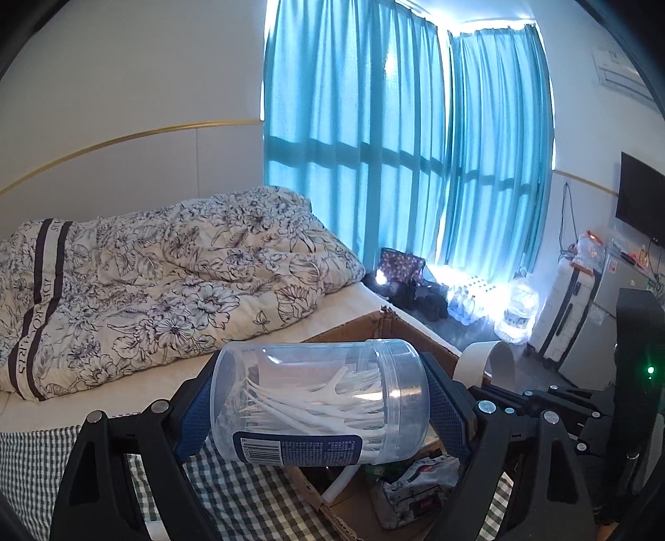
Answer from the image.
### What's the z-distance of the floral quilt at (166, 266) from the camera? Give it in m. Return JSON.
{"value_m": 0.654}

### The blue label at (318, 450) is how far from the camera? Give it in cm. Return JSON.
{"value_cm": 8.5}

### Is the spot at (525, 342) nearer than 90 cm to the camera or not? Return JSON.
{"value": false}

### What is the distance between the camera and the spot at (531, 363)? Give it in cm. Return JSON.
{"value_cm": 115.4}

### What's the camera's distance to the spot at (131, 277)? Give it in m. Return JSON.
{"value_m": 0.600}

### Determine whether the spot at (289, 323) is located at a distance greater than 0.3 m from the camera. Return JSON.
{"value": true}

